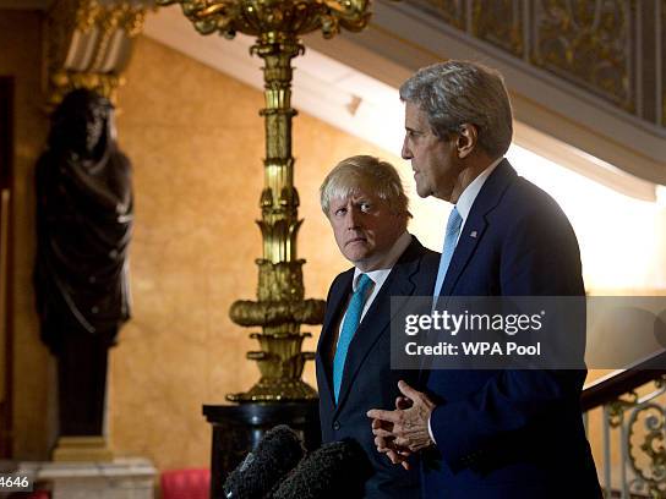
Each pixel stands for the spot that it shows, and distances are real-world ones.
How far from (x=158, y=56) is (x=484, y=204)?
6.71m

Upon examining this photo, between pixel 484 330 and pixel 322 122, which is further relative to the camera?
pixel 322 122

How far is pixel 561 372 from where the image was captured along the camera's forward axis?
7.73ft

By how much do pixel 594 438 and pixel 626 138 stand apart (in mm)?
2005

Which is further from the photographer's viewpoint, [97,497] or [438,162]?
[97,497]

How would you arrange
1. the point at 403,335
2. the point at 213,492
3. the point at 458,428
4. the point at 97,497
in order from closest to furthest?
1. the point at 458,428
2. the point at 403,335
3. the point at 213,492
4. the point at 97,497

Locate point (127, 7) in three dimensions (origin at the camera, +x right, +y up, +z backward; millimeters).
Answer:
(-1179, 1391, -7812)

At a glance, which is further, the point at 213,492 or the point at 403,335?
the point at 213,492

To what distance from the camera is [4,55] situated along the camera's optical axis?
8.63 m

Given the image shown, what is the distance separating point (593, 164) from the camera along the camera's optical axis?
797cm

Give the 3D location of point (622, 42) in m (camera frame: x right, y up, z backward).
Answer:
(1.73, 1.24, -8.14)

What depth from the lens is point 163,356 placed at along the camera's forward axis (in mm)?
8867

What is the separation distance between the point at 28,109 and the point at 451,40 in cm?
281

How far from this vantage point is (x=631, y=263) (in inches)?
347

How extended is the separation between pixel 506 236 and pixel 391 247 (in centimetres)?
74

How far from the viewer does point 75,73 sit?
8.29m

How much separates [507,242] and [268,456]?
848 millimetres

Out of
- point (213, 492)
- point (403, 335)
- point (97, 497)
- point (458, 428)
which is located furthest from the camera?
point (97, 497)

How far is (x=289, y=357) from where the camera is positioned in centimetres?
492

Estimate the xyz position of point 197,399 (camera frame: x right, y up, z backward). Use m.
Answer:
(-0.89, -0.98, -8.91)

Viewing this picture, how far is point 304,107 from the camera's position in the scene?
362 inches

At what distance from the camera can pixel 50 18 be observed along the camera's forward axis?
8.45 meters

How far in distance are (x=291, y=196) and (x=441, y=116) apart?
8.04 ft
